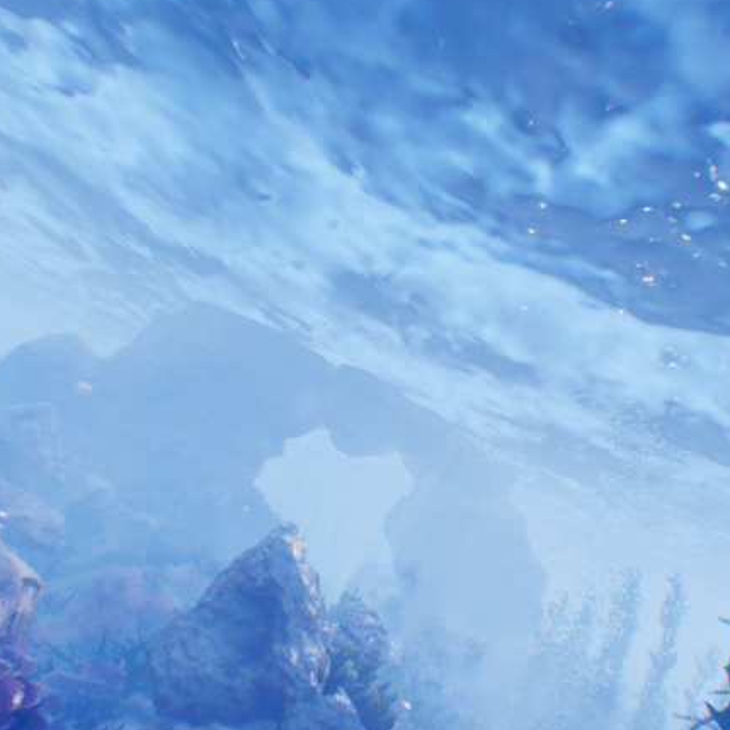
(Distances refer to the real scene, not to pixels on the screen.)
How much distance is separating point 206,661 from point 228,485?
1726 centimetres

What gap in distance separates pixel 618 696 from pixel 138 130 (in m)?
40.9

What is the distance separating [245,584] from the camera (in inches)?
381

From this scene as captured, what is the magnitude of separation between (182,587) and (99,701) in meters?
8.52

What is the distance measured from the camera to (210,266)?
22837 millimetres

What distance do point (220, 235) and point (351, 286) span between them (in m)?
5.00

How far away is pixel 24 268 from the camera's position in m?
37.3

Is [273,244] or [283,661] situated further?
[273,244]

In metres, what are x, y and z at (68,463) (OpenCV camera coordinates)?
(-12.11, 4.10, 21.95)

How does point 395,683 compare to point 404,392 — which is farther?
point 404,392

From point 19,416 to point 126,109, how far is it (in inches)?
445

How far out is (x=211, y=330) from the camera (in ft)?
86.9

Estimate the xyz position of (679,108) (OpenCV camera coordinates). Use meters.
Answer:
(4.75, -3.83, 8.59)

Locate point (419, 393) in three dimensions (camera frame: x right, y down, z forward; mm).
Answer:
(2753, 1568, 27614)

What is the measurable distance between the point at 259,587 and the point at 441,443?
819 inches

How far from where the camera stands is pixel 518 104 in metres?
9.71

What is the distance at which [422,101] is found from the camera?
1049 centimetres

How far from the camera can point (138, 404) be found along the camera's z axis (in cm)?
2519

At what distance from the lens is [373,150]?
1227 cm

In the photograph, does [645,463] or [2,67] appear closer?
[2,67]

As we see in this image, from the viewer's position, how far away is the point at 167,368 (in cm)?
2540

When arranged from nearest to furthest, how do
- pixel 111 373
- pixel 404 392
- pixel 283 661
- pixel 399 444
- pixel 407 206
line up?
pixel 283 661, pixel 407 206, pixel 111 373, pixel 404 392, pixel 399 444

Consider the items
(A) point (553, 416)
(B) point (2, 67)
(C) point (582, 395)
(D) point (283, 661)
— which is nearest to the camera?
(D) point (283, 661)
